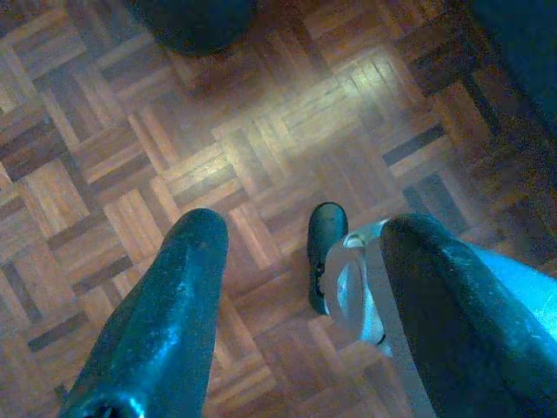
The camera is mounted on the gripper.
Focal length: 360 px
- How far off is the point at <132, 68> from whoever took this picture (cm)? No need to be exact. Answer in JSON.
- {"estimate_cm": 67}
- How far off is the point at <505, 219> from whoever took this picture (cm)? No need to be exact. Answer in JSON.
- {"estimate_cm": 64}
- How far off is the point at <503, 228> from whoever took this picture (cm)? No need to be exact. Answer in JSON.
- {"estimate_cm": 64}
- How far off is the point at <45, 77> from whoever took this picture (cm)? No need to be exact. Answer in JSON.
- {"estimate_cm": 68}
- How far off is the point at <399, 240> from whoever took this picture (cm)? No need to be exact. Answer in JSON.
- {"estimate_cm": 9}
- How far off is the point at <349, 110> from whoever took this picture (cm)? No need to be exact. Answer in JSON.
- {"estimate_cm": 65}
